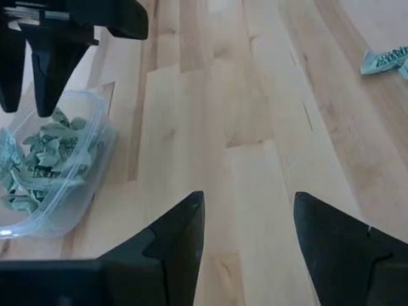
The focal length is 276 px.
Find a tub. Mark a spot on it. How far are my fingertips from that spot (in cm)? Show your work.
Where the fingertips would meet: at (250, 203), depth ≈ 11.0 cm
Tub: at (79, 182), depth ≈ 23.3 cm
Forward = object depth − fingertip depth = 23.3 − 11.0 = 12.3 cm
Right of the fingertips ≈ -13.4 cm
Down from the fingertips ≈ 0.4 cm
Total distance = √(forward² + right² + down²) = √(12.3² + (-13.4)² + 0.4²) = 18.2 cm
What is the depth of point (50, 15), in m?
0.199
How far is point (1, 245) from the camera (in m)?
0.254
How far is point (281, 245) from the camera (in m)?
0.196
